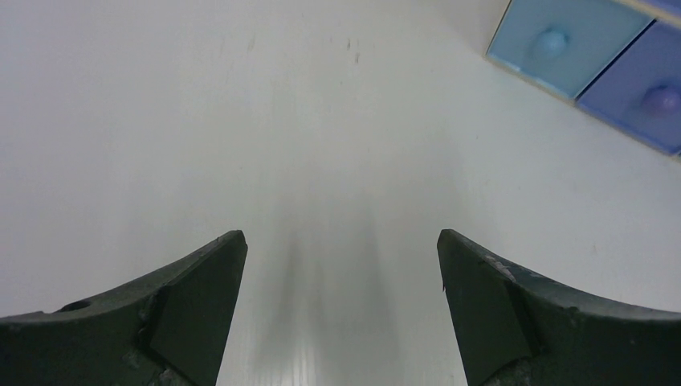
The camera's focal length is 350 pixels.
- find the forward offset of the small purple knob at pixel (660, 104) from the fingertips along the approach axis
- 9.9 cm
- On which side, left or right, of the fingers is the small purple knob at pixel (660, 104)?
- right
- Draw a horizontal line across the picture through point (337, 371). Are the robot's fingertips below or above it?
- above
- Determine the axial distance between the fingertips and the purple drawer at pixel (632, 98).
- 11.3 cm
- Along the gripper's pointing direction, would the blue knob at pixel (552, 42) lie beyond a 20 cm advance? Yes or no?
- no
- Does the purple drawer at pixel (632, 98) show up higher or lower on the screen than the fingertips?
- higher
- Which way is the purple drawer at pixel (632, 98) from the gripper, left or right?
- right
